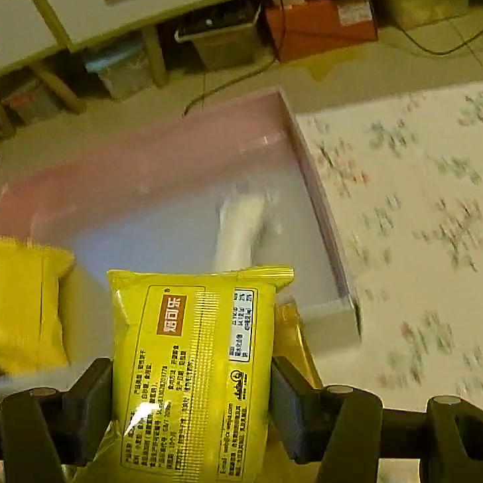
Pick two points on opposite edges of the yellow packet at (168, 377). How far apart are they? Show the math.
True size ~ 4.2 cm
Opposite edges: (113, 368), (268, 394)
Apparent size = sqrt((268 - 113)**2 + (394 - 368)**2) = 157 px
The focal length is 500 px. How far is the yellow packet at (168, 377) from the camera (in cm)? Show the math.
Distance from the camera = focal length * true size / apparent size = 500 * 4.2 / 157 = 13.4 cm
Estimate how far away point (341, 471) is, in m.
0.066
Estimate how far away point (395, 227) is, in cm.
30.1
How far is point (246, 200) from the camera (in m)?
0.319
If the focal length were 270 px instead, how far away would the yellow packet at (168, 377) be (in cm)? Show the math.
Distance from the camera = focal length * true size / apparent size = 270 * 4.2 / 157 = 7.2 cm
